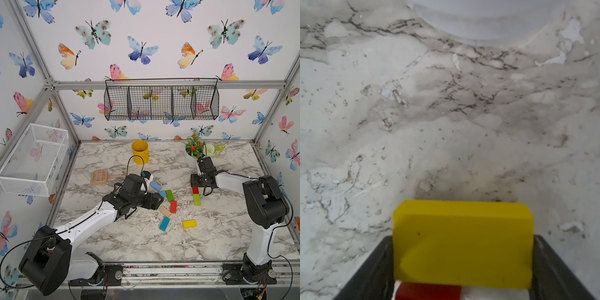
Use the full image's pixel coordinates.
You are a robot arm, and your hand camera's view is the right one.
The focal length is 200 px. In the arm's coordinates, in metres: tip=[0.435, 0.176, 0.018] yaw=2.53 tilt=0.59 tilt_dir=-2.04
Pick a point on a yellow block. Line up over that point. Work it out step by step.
Yellow block: pixel (462, 242)
Spot straight below the gripper: (458, 249)
Offset right in the image: about 0.003 m
Offset up in the image: about 0.006 m
Image right, in the arm's axes = (cos(yaw), sin(yaw)) = (cos(2.53), sin(2.53)) = (-0.819, 0.574)
Image up, in the arm's axes = (-sin(yaw), cos(yaw)) = (-0.574, -0.819)
Move = offset right * image right + offset up * image up = 0.003 * (-0.819, 0.574) + 0.006 * (-0.574, -0.819) = (-0.006, -0.003) m
Goal = tip + move = (0.435, 0.176) + (-0.006, -0.003) = (0.429, 0.173) m
Length of the move = sqrt((-0.006)^2 + (-0.003)^2) = 0.007 m
Lined up to begin with (within 0.02 m)? 0.007 < 0.02, so yes
